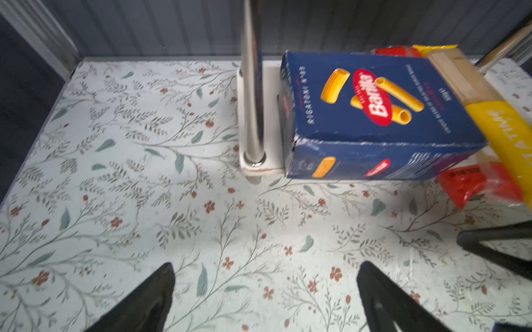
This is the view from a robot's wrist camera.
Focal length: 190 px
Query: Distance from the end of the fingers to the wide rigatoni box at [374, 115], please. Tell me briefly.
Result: Something like 18.8 cm.
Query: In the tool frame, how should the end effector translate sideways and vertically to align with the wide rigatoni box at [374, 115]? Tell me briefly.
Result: Move the gripper 11.9 cm right and 4.4 cm up.
